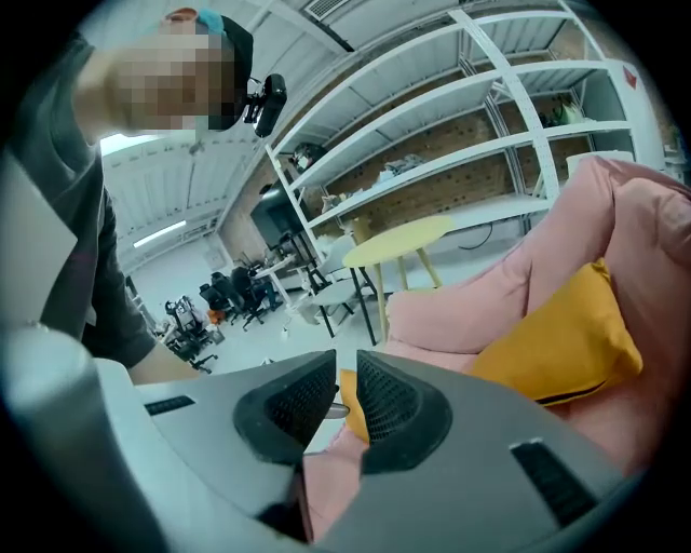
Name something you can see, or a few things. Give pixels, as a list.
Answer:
- leaning cushion [563, 335]

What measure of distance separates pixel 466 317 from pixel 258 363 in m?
2.05

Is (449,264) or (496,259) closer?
(496,259)

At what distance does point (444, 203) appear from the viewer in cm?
142.8

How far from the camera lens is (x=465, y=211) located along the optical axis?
1.13m

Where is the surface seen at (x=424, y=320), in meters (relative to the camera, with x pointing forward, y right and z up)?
(0.452, 0.234, -0.141)

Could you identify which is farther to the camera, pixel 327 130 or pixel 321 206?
pixel 321 206

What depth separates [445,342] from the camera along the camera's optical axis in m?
0.40

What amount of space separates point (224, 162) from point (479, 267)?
399.6 centimetres

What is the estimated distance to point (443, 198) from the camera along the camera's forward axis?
55.52 inches

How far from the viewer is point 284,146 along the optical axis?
131.1cm

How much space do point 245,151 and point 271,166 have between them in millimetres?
542

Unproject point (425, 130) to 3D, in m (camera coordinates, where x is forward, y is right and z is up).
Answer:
(1.159, 0.749, 1.352)

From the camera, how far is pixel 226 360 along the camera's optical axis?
2009mm

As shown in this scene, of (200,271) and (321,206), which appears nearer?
(321,206)

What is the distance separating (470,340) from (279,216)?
232.1 centimetres

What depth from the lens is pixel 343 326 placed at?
1.56m

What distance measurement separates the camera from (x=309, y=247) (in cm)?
256.0
